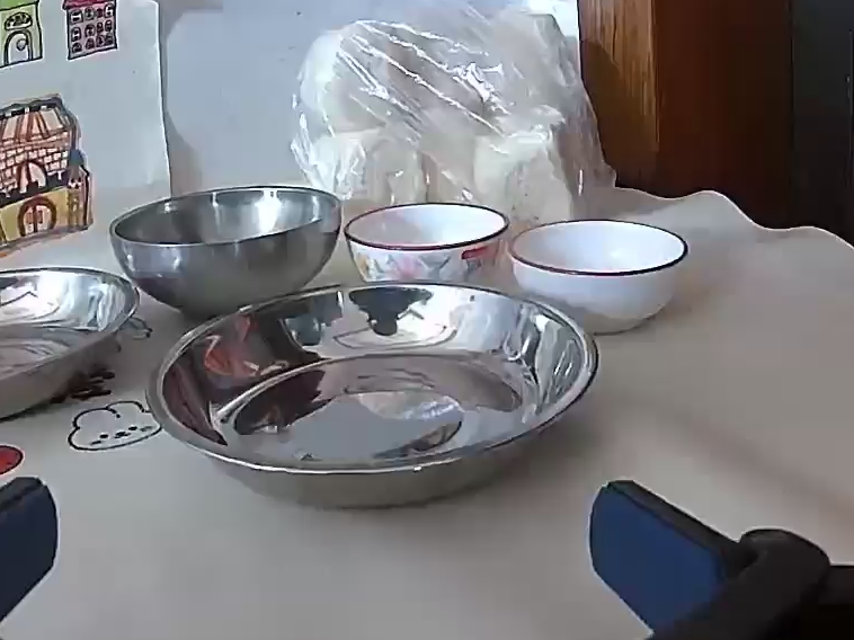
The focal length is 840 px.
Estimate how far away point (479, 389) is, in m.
0.317
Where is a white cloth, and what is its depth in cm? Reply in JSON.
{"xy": [817, 389], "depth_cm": 30.1}
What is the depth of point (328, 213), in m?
0.430
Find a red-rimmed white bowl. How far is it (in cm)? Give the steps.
Location: (410, 257)
Endpoints: (347, 242), (503, 242)
Size in the image = 503 − 347 = 156 px
True size ≈ 7.9 cm
Depth = focal length × true size / size in the image = 840 × 7.9 / 156 = 42.5 cm
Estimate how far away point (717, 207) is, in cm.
52.6
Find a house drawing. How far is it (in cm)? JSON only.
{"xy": [28, 150], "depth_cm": 54.6}
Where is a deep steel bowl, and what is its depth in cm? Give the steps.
Location: (215, 251)
Endpoints: (126, 272), (340, 222)
Size in the image = √((340 − 126)² + (272 − 222)²) = 220 px
True size ≈ 11.2 cm
Depth = focal length × true size / size in the image = 840 × 11.2 / 220 = 42.8 cm
